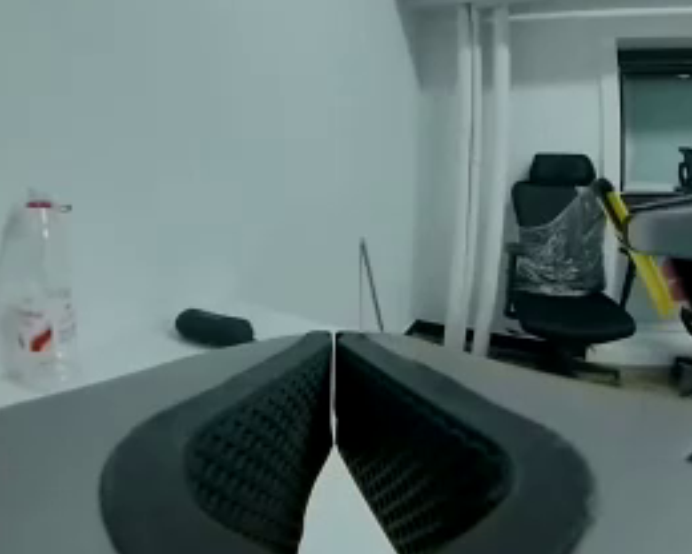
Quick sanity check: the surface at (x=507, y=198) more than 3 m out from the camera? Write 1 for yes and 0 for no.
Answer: 0
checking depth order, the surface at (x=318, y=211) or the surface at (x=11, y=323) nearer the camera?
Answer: The nearer to the camera, of the surface at (x=318, y=211) and the surface at (x=11, y=323), is the surface at (x=11, y=323).
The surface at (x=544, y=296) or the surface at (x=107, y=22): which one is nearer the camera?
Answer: Between the surface at (x=544, y=296) and the surface at (x=107, y=22), the one closer to the camera is the surface at (x=107, y=22).
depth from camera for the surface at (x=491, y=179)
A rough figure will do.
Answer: The scene depth at the surface at (x=491, y=179) is 2.0 m.
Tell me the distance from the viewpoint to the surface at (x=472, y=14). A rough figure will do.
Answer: The z-distance from the camera to the surface at (x=472, y=14) is 1.8 m.
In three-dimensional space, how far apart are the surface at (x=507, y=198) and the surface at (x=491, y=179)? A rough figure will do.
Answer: The direct distance between the surface at (x=507, y=198) and the surface at (x=491, y=179) works out to 0.2 m.
